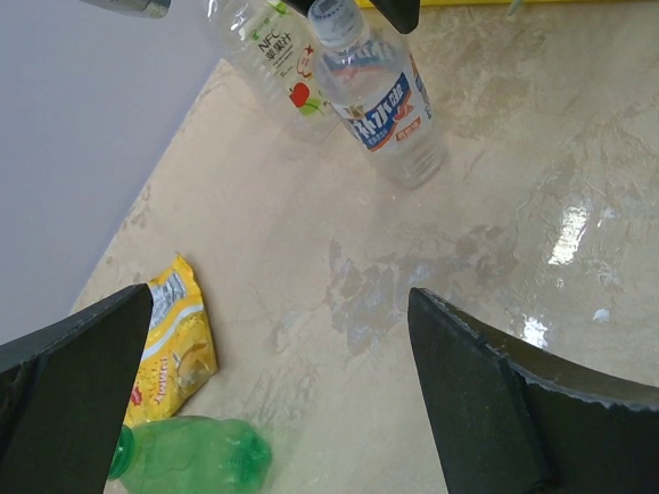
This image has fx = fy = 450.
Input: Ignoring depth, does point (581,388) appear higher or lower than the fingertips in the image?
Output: In the image, point (581,388) appears lower than the fingertips.
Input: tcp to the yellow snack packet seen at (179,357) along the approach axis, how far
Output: Counting only the direction the gripper points, the yellow snack packet seen at (179,357) is ahead of the jaw tips by 11.4 cm.
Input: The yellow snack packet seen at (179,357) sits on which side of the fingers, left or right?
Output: The yellow snack packet seen at (179,357) lies to the gripper's left.
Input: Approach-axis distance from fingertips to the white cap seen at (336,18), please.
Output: For the fingertips to be even with the white cap seen at (336,18), the arm must advance 19.9 cm.
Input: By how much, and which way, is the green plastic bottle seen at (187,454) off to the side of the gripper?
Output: The arm's lateral step to align the jaws with the green plastic bottle seen at (187,454) is 7.0 cm to the left.
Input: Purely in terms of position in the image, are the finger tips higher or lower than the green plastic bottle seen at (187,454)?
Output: In the image, the finger tips appear higher than the green plastic bottle seen at (187,454).
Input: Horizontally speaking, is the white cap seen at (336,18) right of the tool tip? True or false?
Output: true
